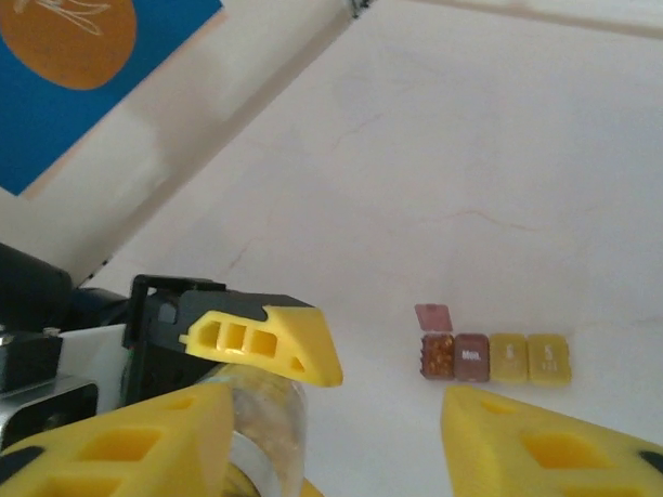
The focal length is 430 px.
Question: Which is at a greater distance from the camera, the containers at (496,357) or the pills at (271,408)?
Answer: the containers

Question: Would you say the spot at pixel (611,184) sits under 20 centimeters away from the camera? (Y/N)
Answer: N

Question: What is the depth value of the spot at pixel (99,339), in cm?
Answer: 18.4 centimeters

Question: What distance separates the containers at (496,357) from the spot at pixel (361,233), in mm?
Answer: 210 millimeters

